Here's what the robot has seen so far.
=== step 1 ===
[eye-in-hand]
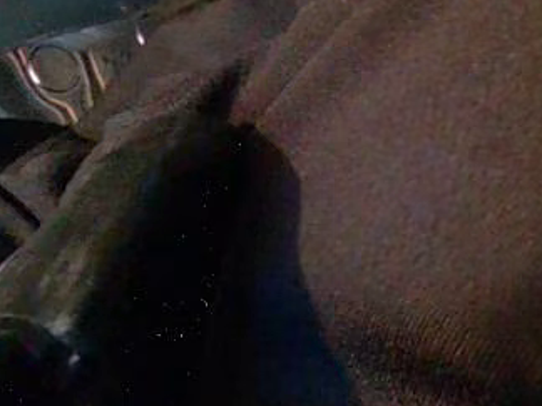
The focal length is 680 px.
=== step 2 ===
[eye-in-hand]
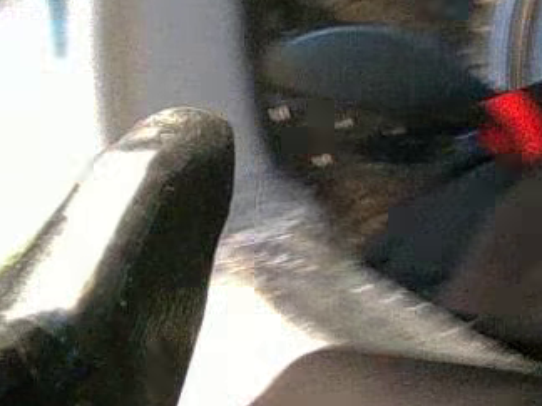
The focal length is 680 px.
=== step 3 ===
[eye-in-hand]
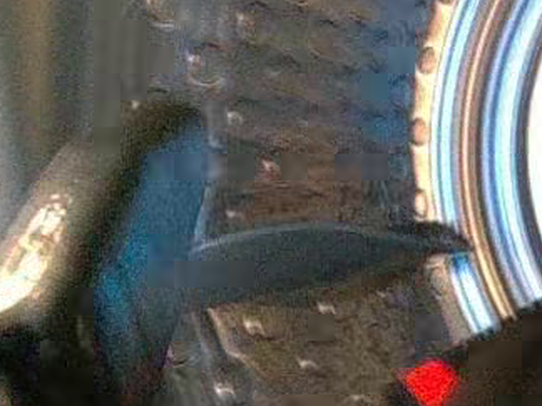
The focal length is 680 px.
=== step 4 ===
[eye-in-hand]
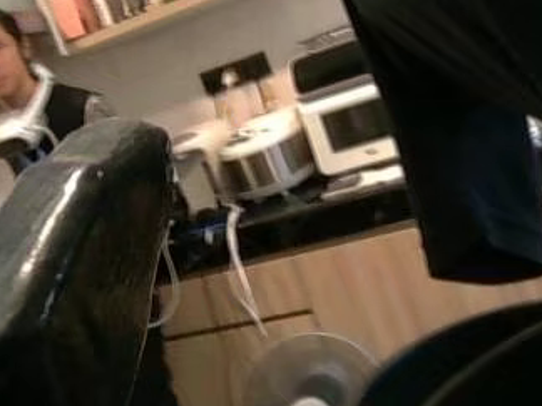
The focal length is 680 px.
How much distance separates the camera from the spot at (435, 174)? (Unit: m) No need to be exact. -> 0.51m
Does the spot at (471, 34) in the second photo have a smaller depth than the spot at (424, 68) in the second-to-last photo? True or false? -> false
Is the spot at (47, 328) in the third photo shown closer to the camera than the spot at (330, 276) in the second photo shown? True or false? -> true
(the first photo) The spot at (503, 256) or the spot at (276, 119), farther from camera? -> the spot at (276, 119)
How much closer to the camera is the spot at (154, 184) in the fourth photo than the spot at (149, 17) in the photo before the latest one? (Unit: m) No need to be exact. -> 0.23m
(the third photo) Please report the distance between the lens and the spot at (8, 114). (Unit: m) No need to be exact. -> 0.23m
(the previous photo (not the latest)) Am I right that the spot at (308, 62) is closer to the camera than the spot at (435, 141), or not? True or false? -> true
